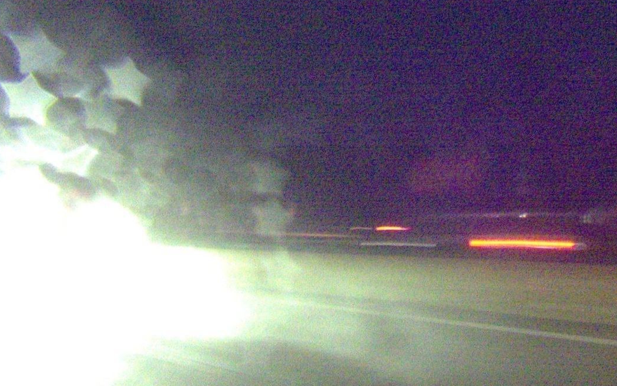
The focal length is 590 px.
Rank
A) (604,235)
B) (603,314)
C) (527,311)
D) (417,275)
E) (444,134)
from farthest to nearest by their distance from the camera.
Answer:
(604,235)
(444,134)
(417,275)
(527,311)
(603,314)

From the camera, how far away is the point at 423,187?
1146 centimetres

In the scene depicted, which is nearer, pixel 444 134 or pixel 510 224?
pixel 444 134

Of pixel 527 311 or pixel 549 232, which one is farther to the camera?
pixel 549 232

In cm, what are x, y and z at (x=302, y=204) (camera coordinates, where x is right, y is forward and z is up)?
(-73, 7169, -137)

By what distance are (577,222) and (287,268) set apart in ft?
28.5

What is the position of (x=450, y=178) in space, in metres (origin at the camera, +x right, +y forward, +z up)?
(2.84, 11.72, 0.27)

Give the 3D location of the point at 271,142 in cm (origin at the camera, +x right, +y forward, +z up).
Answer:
(-14, 229, 19)

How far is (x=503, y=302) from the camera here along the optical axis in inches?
354

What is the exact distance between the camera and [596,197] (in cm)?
1598

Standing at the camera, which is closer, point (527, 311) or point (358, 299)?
point (527, 311)

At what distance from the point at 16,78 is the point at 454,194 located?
10.3 metres

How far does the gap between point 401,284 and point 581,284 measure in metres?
3.01

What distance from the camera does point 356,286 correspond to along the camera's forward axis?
35.8 feet

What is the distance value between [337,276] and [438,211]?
2349 millimetres

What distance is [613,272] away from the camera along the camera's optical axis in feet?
26.4

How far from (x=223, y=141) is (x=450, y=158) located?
964 cm

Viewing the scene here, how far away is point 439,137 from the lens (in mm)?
11521

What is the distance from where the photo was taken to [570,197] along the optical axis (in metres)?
16.4

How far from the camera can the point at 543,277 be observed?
28.5ft

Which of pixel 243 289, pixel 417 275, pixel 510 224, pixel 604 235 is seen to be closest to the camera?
pixel 417 275

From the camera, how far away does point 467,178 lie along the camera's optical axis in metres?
11.4

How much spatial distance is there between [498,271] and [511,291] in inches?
15.1
